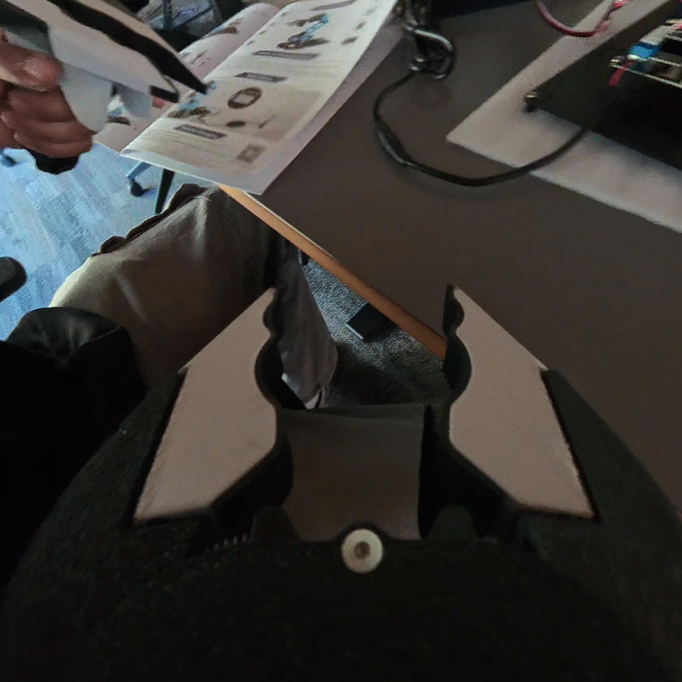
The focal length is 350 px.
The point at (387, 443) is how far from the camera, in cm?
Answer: 35.4 cm, roughly.
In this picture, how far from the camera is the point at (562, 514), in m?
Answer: Approximately 0.059 m.
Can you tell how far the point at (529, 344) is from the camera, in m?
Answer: The camera is 0.164 m from the point at (529, 344).
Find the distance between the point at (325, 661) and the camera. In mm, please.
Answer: The camera is 44 mm from the point at (325, 661).
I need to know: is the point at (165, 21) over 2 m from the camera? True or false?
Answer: True.
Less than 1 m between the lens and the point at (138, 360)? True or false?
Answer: True.
